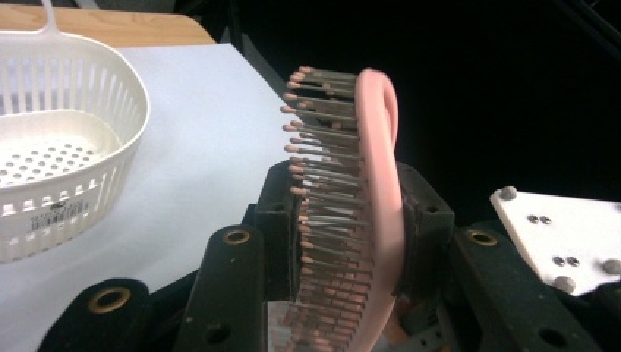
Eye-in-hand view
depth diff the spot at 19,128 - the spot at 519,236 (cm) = 10.4
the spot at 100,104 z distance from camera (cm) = 26.6
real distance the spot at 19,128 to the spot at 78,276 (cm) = 12.8
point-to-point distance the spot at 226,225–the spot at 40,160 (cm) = 16.2
